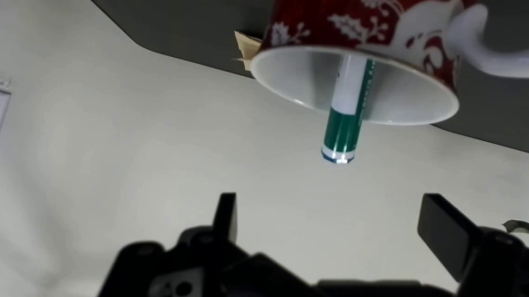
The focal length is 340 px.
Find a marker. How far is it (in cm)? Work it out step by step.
Location: (341, 129)
Edge pixels: (331, 105), (363, 113)
Size in pixels = √((363 - 331)² + (113 - 105)²) = 33 px
Real size ≈ 1.7 cm
Depth = focal length · real size / size in pixels = 340 · 1.7 / 33 = 17.5 cm
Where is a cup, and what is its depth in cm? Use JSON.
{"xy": [309, 28], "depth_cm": 12.6}
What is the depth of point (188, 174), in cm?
64.8
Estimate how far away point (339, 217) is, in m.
0.627
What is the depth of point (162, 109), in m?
0.652
